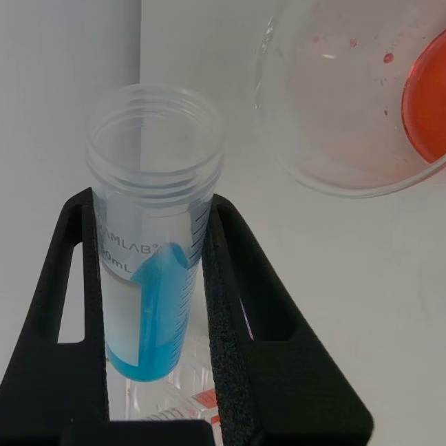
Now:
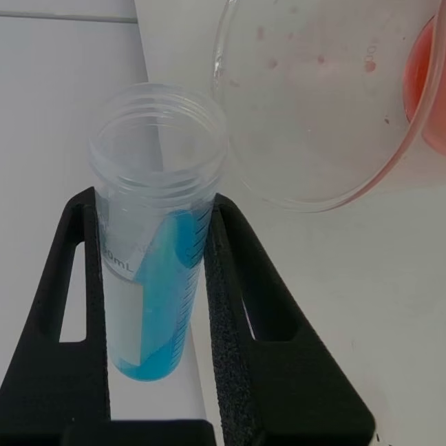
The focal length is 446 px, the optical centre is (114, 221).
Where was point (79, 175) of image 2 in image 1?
[59, 94]
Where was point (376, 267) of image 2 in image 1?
[331, 235]
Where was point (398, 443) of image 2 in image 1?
hidden
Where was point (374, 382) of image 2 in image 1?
hidden
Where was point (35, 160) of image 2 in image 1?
[17, 68]
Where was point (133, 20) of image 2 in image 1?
out of view
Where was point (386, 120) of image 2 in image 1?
[383, 110]
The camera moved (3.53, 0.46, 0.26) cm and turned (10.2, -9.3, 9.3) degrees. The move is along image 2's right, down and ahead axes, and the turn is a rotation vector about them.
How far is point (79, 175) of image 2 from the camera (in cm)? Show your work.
Match in image 1: (59, 94)
Lens distortion: small
With the camera's turn undone = (59, 94) rotated by (-10.2, 9.3, -9.3) degrees = (119, 181)
Disparity in x = 119 - 79 = 40 px
Pixels from centre = 119 - 114 = 5 px
Depth = (focal length * move right - pixels from centre * move ahead) / disparity = (446 * 3.53 - 5 * 0.26) / 40 = (1574.38 - 1.3) / 40 = 1573.08 / 40 = 39.3 cm
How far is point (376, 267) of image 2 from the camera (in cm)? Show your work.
Match in image 1: (331, 235)
Lens distortion: small
With the camera's turn undone = (331, 235) rotated by (-10.2, 9.3, -9.3) degrees = (440, 275)
Disparity in x = 440 - 376 = 64 px
Pixels from centre = 440 - 114 = 326 px
Depth = (focal length * move right - pixels from centre * move ahead) / disparity = (446 * 3.53 - 326 * 0.26) / 64 = (1574.38 - 84.76) / 64 = 1489.62 / 64 = 23.3 cm
